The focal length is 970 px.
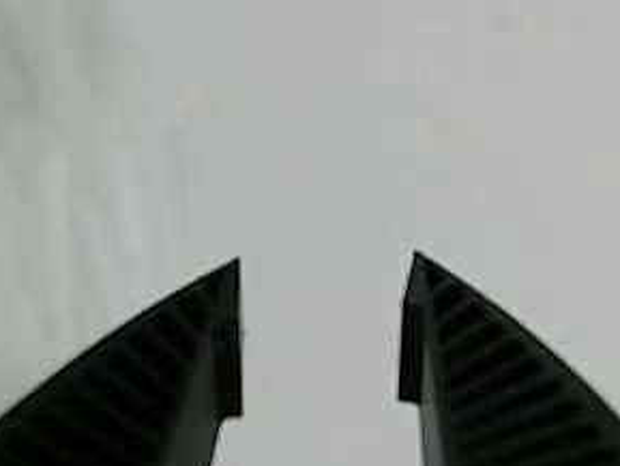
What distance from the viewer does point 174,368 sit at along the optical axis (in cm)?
11.3

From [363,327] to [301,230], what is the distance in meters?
0.03

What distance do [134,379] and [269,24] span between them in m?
0.14

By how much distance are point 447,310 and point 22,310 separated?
160 millimetres

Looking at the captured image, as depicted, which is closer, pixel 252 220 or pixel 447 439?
pixel 447 439

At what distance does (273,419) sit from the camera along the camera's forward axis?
0.837 ft

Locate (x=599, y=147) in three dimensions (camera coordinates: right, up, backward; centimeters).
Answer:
(7.0, 2.1, -23.4)

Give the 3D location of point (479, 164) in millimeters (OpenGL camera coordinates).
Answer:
(41, 17, -236)

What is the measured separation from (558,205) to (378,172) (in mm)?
45

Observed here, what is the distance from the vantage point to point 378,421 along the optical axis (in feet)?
0.83

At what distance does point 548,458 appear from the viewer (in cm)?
9.4

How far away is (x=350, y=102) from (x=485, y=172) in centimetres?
3.7

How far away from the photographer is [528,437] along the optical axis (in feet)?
0.32

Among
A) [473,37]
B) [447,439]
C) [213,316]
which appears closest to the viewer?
[447,439]

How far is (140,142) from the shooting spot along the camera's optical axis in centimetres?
24.1

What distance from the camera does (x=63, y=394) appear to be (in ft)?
0.34

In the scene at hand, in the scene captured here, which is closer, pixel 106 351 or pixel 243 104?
pixel 106 351

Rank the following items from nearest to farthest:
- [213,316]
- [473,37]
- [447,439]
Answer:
[447,439] → [213,316] → [473,37]

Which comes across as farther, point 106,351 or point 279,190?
point 279,190

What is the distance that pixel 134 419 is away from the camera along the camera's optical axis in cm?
10.3

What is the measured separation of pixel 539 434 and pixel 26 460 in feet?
0.16

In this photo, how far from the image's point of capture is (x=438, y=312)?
12.2 centimetres

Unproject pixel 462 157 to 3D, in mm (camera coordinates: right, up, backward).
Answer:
(37, 18, -236)
